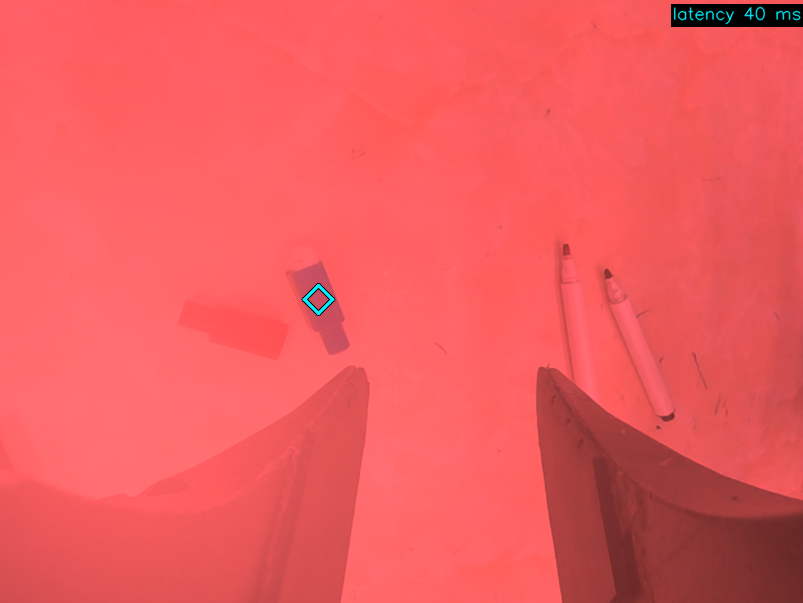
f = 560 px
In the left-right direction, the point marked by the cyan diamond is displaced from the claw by 4.6 centimeters left.
